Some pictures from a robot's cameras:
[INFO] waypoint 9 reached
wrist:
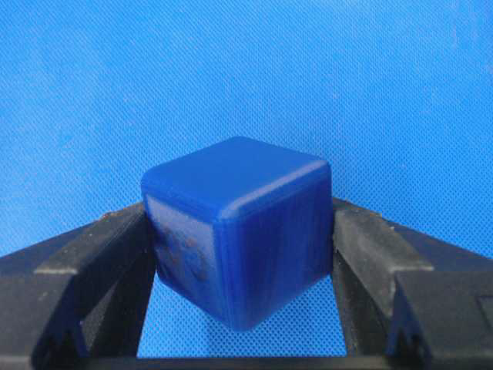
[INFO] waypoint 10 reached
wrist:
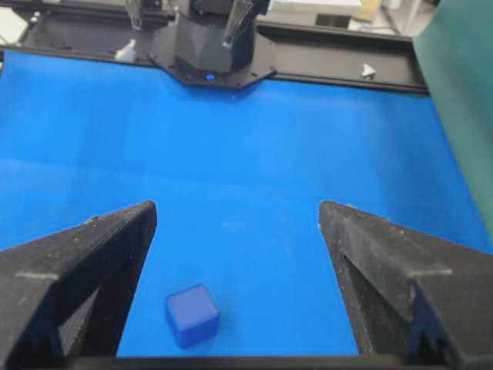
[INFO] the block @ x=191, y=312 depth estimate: 45.4cm
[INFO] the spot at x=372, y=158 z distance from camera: 69.4cm
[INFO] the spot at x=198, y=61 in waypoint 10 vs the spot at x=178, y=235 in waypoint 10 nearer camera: the spot at x=178, y=235 in waypoint 10
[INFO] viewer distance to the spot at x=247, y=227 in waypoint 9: 11.3cm
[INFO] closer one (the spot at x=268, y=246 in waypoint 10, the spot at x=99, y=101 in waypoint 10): the spot at x=268, y=246 in waypoint 10
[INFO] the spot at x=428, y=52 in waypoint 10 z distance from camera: 87.2cm
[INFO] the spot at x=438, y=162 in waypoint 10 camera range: 70.6cm
